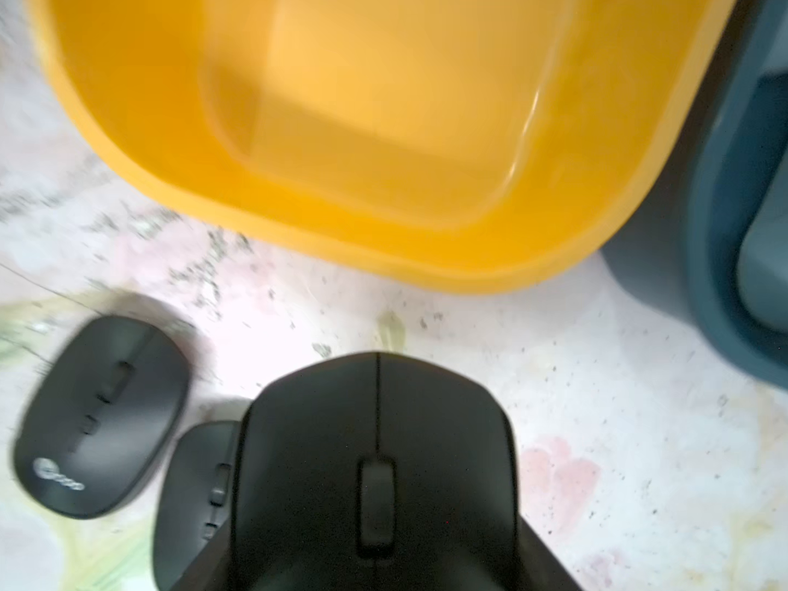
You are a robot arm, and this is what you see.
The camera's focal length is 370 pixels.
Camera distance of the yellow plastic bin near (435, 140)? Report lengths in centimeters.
15.2
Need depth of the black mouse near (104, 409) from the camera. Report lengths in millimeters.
155
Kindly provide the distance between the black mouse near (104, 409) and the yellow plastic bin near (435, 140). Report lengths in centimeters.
17.4
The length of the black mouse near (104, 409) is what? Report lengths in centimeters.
8.6
